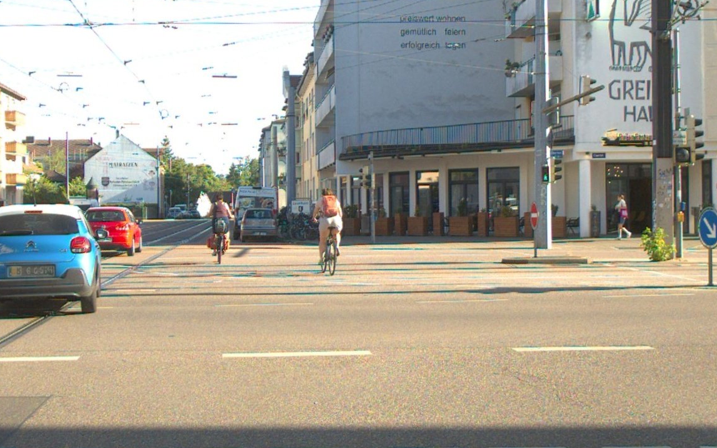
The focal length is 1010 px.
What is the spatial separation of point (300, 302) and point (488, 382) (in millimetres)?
6795

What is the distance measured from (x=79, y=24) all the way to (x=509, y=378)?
15994mm

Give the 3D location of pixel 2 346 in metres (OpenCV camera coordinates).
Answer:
(-3.77, 1.24, 10.57)

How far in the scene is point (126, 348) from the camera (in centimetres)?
1055

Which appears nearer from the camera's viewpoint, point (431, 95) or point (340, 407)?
point (340, 407)

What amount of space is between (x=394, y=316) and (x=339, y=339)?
95.5 inches

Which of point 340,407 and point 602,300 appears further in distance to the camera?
point 602,300

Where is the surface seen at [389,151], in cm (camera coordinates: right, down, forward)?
(147, -326, 4754)

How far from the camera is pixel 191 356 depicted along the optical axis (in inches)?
388

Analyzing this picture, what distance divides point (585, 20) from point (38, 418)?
37183 millimetres

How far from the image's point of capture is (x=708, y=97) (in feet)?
136

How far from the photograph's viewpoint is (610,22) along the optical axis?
41.3 metres

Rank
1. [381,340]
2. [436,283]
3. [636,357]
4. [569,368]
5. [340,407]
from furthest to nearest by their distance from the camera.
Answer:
[436,283], [381,340], [636,357], [569,368], [340,407]

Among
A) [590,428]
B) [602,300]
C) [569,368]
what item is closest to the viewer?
[590,428]

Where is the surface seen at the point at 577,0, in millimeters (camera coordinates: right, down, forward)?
(8908, -8650, 41235)

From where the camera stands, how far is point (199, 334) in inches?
455

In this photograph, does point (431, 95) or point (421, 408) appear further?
point (431, 95)

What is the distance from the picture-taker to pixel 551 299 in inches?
603

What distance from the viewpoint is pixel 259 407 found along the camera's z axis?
24.2ft

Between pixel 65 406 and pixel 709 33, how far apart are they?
127ft

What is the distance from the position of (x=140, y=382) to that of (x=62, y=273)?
5.02 metres

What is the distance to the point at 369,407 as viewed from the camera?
748 centimetres

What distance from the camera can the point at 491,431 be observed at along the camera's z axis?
6800 mm
